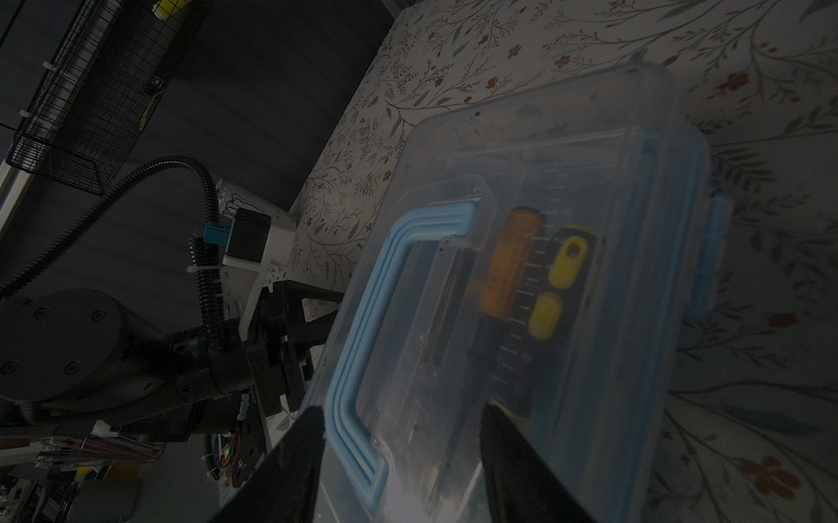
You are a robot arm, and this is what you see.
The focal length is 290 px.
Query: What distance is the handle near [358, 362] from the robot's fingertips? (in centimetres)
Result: 7.0 cm
